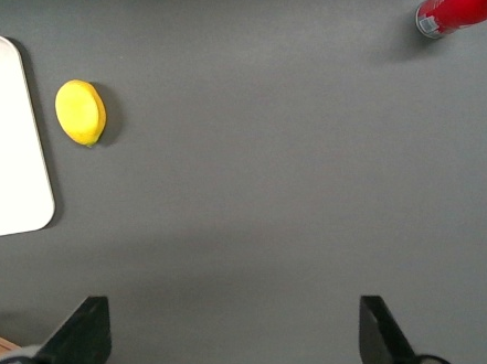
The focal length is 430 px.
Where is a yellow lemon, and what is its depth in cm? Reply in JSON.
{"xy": [81, 113], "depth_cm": 54.0}
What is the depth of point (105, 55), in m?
0.57
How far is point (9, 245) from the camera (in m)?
0.60
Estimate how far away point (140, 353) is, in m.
0.62
